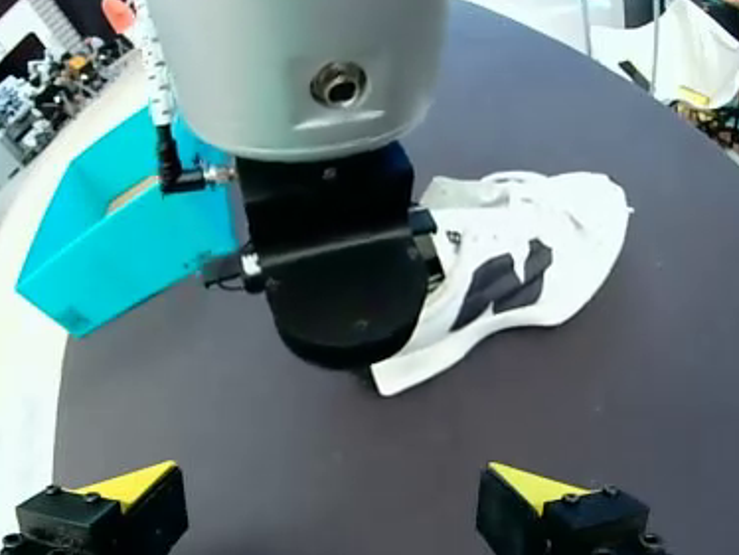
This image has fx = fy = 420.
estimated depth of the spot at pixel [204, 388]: 40.1 cm.
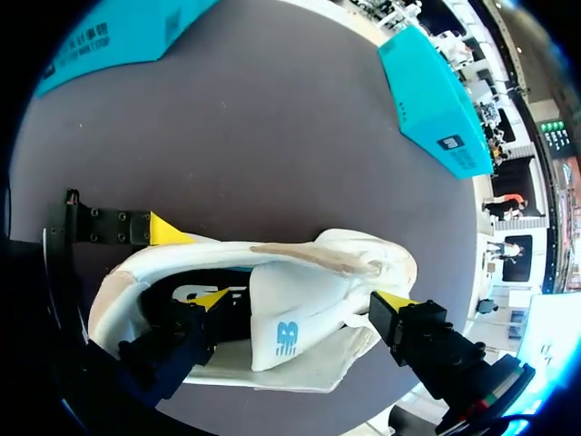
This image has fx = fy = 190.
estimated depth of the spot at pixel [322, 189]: 21.0 cm.
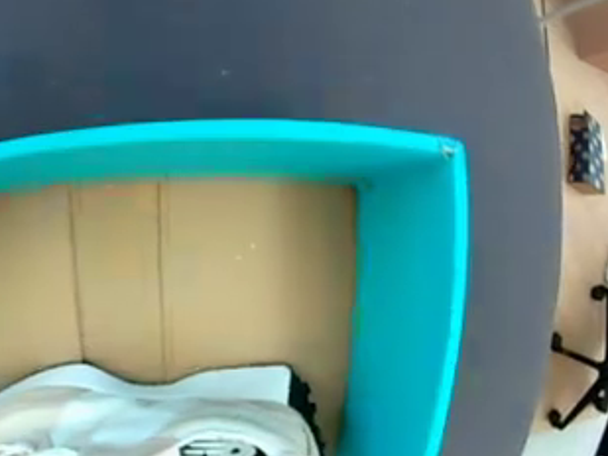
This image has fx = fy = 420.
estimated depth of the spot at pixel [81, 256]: 27.2 cm.
